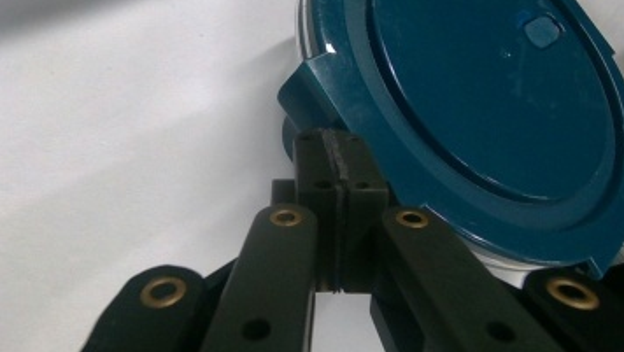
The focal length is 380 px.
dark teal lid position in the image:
column 491, row 91
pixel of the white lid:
White lid not visible
